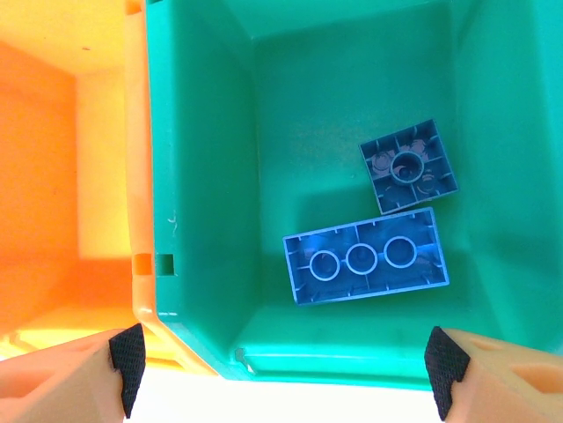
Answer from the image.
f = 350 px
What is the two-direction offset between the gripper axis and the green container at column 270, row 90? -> 6 mm to the left and 52 mm up.
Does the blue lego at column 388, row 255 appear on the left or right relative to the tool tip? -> Right.
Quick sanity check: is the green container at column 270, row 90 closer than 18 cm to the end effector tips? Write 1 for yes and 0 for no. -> 1
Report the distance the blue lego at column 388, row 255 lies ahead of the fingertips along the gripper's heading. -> Roughly 54 mm.
